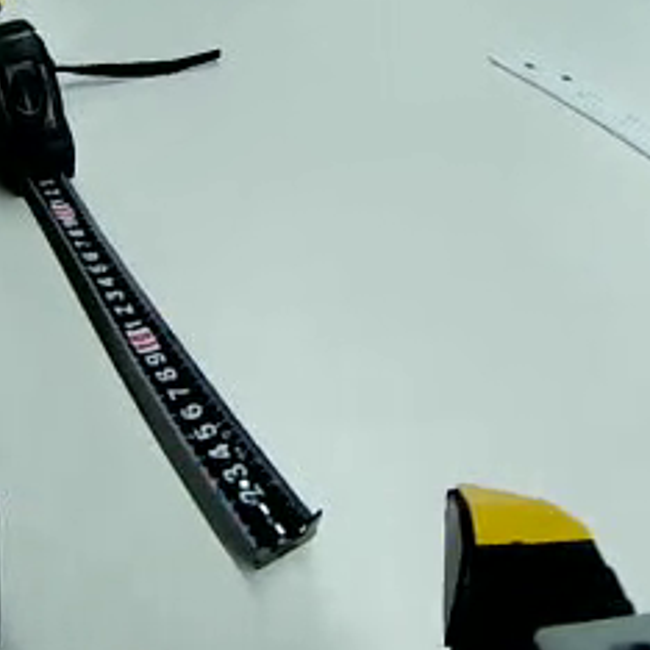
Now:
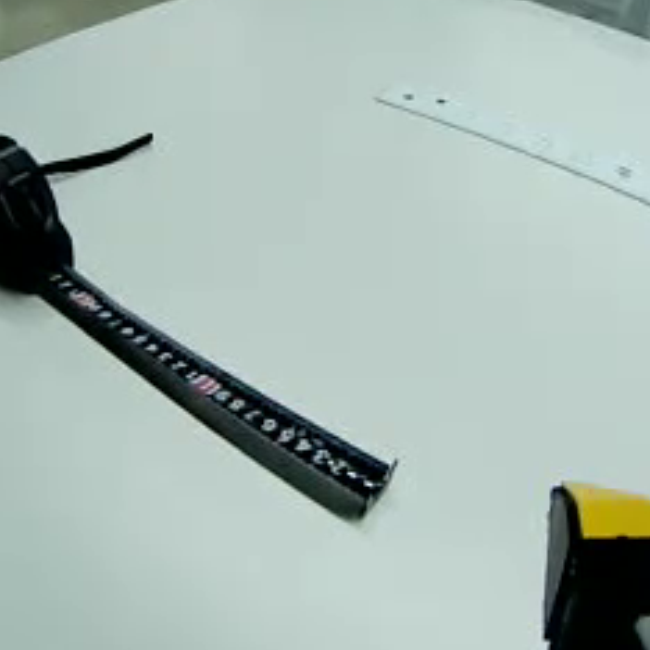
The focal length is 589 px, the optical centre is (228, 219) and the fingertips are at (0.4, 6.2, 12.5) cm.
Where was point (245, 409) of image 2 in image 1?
[173, 384]
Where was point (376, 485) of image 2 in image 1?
[288, 536]
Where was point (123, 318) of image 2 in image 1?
[94, 240]
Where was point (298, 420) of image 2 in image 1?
[228, 418]
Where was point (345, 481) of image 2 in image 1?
[250, 518]
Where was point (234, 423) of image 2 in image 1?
[151, 397]
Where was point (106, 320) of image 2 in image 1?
[75, 239]
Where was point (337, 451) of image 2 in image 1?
[257, 472]
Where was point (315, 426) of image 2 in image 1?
[244, 432]
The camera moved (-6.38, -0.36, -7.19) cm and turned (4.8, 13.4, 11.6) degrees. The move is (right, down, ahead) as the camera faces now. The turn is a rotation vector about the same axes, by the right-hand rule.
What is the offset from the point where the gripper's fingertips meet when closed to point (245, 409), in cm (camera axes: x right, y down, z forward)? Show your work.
Same point in image 1: (173, 384)
Lens distortion: small
Without the rotation = (173, 384) rotated by (-4.8, -13.4, -11.6) degrees = (69, 470)
Shift in x = 69 − 245 = -176 px
Pixels from centre = 69 − 228 = -159 px
Depth = (focal length × move right − pixels from centre × move ahead) ÷ shift = (589 × (-6.38) − (-159) × (-7.19)) ÷ (-176) = (-3757.82 − 1143.21) ÷ (-176) = -4901.03 ÷ (-176) = 27.8 cm
Right of the camera ≈ 0.8 cm
Down from the camera ≈ 9.3 cm
From the fingertips = (right, down, depth) − fingertips = (0.8, 9.3, 27.8) − (0.4, 6.2, 12.5) = (0.4, 3.1, 15.3) cm
Would closing now pinch that exact spot? no
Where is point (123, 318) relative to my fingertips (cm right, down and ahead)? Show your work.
Same point in image 1: (94, 240)
Lens distortion: small
Without the rotation = (94, 240) rotated by (-4.8, -13.4, -11.6) degrees = (-50, 337)
Shift in x = -50 − 123 = -173 px
Pixels from centre = -50 − 228 = -278 px
Depth = (focal length × move right − pixels from centre × move ahead) ÷ shift = (589 × (-6.38) − (-278) × (-7.19)) ÷ (-173) = (-3757.82 − 1998.82) ÷ (-173) = -5756.64 ÷ (-173) = 33.3 cm
Right of the camera ≈ -6.1 cm
Down from the camera ≈ 5.7 cm
From the fingertips = (right, down, depth) − fingertips = (-6.1, 5.7, 33.3) − (0.4, 6.2, 12.5) = (-6.5, -0.5, 20.8) cm
Would closing now pinch that exact spot? no
